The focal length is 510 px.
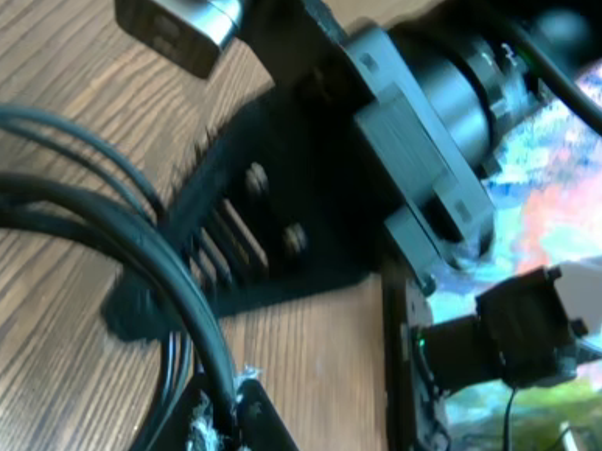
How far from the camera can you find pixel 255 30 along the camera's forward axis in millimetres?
171

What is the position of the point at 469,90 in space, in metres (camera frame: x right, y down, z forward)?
(0.051, -0.042, 0.165)

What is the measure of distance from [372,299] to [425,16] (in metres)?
0.394

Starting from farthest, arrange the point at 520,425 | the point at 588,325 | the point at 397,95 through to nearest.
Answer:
the point at 520,425, the point at 588,325, the point at 397,95

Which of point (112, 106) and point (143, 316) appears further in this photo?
point (112, 106)

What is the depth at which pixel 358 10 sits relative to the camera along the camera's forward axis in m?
0.837

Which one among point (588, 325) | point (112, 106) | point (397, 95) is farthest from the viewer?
point (588, 325)

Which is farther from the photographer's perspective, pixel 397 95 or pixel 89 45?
pixel 89 45

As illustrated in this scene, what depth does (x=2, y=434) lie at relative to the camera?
169 mm

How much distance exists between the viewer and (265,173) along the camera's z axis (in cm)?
14.8

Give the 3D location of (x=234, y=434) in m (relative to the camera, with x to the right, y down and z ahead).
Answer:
(-0.011, 0.033, 0.079)

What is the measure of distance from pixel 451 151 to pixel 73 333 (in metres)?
0.171

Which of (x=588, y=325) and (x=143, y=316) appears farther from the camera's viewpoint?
(x=588, y=325)

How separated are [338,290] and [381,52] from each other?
6.7 cm

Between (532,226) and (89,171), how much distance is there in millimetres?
989

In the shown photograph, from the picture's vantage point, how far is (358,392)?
0.430 metres

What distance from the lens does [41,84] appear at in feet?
0.812

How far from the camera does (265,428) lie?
0.071 meters

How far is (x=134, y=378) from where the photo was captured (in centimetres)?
23.1

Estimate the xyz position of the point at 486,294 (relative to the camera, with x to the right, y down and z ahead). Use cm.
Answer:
(16.0, 6.1, 46.8)

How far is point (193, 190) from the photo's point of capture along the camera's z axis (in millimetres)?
145

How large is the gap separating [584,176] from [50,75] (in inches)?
39.14

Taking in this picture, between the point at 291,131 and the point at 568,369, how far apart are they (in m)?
0.371
